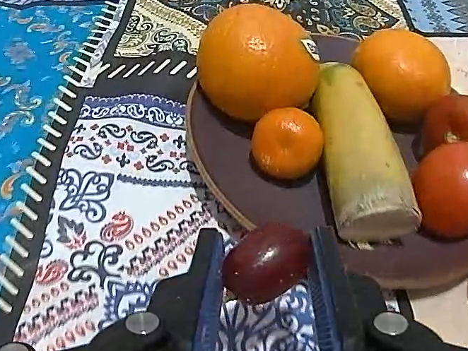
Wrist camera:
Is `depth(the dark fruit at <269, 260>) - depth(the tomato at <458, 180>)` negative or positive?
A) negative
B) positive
A)
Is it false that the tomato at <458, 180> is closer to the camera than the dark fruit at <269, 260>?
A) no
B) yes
B)
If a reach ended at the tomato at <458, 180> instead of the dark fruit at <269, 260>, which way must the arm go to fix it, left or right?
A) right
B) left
B)
